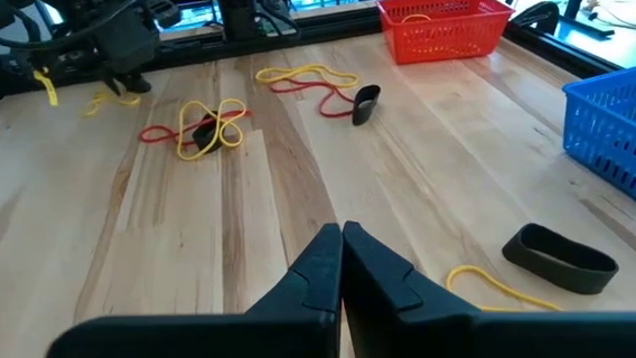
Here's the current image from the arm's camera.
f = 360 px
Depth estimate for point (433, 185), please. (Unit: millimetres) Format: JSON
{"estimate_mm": 299}
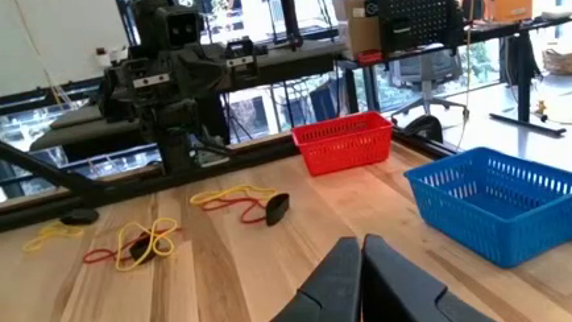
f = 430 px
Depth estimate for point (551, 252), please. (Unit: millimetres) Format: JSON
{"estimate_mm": 362}
